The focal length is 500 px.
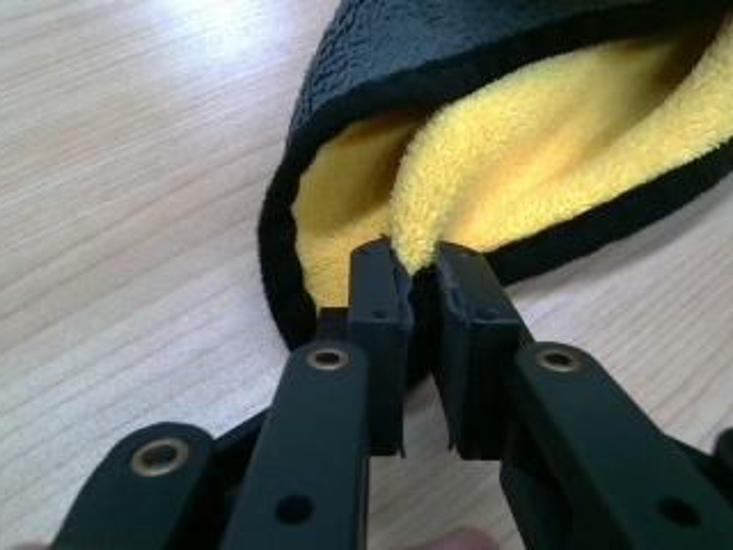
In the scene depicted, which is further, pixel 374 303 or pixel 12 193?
pixel 12 193

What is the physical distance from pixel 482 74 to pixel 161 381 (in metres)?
0.093

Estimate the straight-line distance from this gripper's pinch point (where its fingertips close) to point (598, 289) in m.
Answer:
0.046

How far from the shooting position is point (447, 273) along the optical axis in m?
0.088

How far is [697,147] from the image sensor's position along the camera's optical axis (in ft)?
0.329

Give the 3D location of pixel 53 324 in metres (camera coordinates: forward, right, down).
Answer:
(0.114, -0.073, 0.011)

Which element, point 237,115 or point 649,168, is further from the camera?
point 237,115

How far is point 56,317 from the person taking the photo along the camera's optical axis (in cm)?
11.5

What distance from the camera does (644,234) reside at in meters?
0.123

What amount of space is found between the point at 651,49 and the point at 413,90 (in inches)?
2.31

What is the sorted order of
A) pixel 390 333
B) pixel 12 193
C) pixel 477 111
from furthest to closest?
pixel 12 193 > pixel 477 111 > pixel 390 333

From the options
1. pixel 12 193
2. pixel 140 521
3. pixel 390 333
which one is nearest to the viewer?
pixel 140 521

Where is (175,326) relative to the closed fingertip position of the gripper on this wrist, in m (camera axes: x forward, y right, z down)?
(0.002, -0.053, 0.010)

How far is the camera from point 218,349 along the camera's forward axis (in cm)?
11.2

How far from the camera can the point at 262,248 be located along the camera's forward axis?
95mm

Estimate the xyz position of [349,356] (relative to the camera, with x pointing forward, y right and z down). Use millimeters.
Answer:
(71, -3, 12)

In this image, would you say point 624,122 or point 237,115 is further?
point 237,115

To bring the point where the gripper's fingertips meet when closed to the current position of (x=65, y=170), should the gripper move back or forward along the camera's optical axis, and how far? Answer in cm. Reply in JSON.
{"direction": "forward", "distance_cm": 2.1}

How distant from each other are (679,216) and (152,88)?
149mm

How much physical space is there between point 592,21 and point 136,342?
0.389ft

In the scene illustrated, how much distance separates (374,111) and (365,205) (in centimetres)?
2.0

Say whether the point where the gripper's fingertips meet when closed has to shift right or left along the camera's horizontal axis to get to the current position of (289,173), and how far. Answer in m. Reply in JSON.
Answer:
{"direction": "left", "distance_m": 0.023}

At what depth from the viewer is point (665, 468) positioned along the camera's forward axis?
51mm

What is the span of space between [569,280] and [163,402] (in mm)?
94

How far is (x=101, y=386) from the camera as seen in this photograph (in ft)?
0.356

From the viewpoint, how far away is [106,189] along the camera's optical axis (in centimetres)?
13.0

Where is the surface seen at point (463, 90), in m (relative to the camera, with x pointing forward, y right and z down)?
(0.097, 0.019, -0.036)
